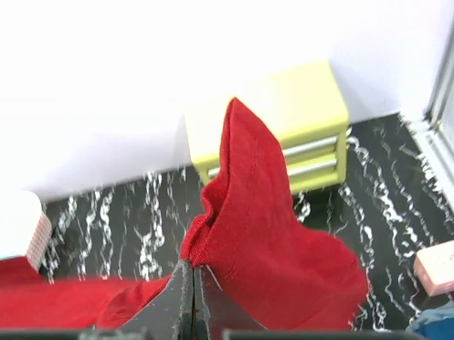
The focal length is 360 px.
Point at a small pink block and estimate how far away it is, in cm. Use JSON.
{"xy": [444, 269], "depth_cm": 54.0}
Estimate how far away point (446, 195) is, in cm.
66.1
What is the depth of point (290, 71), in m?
0.665
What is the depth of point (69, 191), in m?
0.965
